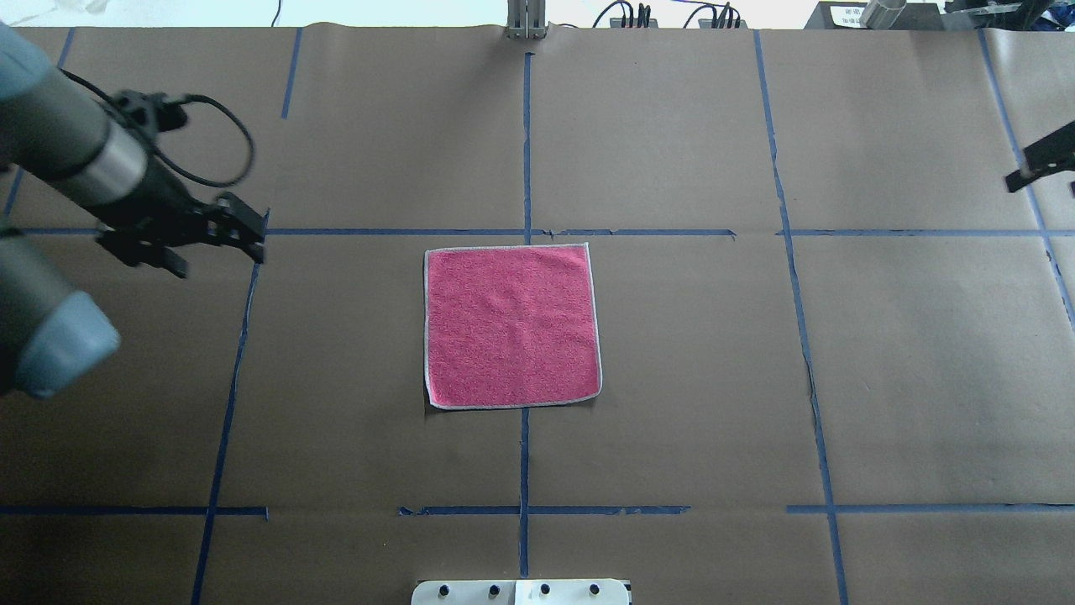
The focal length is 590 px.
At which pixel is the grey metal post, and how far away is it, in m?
(527, 19), 0.991 m
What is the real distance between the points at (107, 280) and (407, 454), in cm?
51.9
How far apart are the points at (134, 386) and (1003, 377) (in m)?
1.206
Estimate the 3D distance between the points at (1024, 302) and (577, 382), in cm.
66.8
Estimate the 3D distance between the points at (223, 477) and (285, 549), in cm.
12.7
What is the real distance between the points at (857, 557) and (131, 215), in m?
0.888
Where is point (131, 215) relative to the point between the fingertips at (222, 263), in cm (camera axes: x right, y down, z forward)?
0.2, -3.3, -15.3
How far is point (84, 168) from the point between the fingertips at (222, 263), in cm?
21.7
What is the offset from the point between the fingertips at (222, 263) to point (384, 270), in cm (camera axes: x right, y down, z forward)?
13.4, -0.2, 19.7
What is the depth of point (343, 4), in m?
1.197
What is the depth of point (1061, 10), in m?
1.149
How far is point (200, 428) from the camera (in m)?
0.789
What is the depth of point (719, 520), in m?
0.757
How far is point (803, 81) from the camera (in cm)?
99.7
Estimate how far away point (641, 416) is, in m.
0.796
